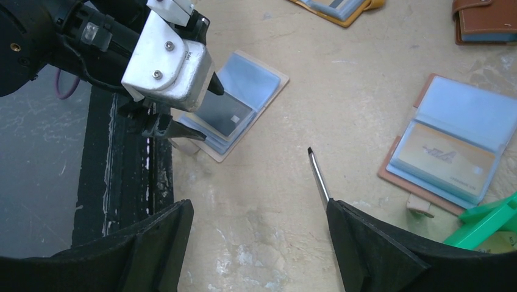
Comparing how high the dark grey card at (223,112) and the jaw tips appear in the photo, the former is higher.
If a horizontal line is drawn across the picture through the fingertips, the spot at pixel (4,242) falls below it.
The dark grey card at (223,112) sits 24.4 cm from the gripper's fingertips.
